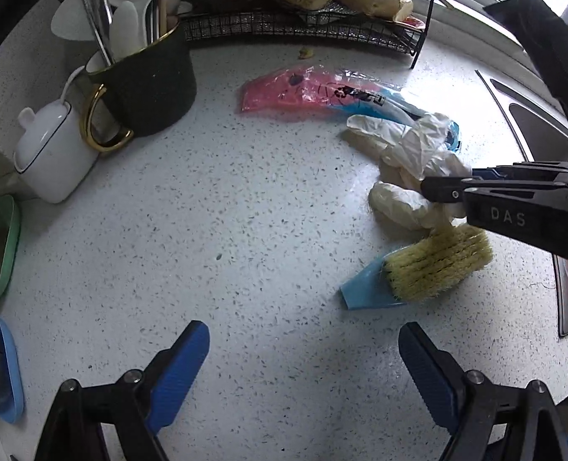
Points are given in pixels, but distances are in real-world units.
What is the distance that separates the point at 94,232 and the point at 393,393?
10.54 inches

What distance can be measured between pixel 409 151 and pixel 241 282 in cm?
15.7

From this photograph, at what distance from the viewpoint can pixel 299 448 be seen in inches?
4.88

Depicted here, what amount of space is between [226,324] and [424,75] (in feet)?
1.178

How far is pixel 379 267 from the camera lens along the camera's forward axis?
155 millimetres

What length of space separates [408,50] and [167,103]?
28.6 centimetres

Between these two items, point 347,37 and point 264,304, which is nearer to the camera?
point 264,304

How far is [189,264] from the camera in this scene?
0.557 ft

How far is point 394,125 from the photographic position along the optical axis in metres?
0.189

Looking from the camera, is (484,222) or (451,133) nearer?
(484,222)

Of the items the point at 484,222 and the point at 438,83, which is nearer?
the point at 484,222

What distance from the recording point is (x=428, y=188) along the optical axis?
0.150m

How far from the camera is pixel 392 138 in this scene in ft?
0.626

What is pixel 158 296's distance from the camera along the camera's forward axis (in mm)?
162

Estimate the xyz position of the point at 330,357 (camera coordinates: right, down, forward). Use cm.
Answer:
(2.9, 8.1, 14.7)

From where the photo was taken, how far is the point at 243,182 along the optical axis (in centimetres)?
19.1

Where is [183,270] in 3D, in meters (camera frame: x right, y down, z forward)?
(-0.071, 0.027, 0.168)

